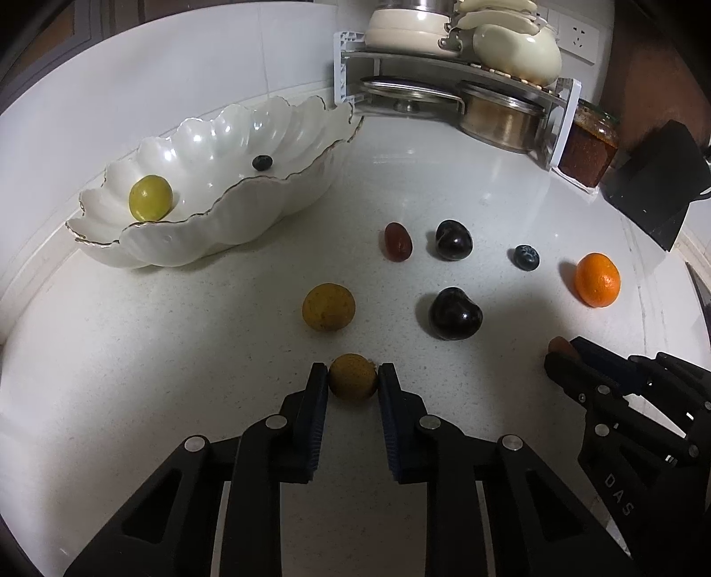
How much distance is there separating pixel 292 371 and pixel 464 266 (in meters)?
0.133

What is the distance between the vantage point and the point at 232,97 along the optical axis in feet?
0.999

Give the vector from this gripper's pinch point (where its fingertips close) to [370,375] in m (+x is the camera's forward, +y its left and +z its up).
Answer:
(-0.014, -0.008, 0.003)

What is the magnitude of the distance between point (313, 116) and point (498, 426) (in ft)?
1.047

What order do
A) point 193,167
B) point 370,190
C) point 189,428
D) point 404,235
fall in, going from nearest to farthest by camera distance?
point 189,428, point 404,235, point 370,190, point 193,167

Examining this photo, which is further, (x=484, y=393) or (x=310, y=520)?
(x=484, y=393)

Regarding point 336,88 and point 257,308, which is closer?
point 257,308

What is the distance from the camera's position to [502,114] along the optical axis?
297 millimetres

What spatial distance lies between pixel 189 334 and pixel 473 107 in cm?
47.7

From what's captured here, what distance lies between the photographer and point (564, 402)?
0.382 feet

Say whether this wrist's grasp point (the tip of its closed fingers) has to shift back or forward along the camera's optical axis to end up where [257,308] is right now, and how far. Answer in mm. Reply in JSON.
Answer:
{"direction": "forward", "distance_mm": 28}

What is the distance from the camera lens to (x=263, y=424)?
2.91 inches

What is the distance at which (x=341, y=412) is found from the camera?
0.122 meters

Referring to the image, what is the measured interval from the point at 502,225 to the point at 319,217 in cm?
16.1

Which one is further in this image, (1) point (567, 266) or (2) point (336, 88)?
(2) point (336, 88)

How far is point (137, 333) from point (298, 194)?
0.146m

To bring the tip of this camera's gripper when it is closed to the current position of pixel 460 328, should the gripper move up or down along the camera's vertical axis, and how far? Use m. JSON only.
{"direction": "up", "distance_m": 0.021}

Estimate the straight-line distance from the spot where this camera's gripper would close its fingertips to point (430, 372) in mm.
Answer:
41

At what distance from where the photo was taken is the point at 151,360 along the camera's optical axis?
13.4 cm

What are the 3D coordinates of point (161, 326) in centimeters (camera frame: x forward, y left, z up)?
(14.9, 12.6, -1.6)

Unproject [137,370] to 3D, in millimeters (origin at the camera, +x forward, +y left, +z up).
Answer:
(129, 135, -43)

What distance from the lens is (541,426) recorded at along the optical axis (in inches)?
4.34

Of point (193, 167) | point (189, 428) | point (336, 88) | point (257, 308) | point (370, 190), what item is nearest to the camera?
point (189, 428)

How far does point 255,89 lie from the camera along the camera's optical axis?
1.065 ft

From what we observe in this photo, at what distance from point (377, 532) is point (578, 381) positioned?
119 mm

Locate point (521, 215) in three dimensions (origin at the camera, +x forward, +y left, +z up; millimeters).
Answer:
(225, -168, 85)

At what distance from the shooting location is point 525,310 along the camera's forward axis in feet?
0.512
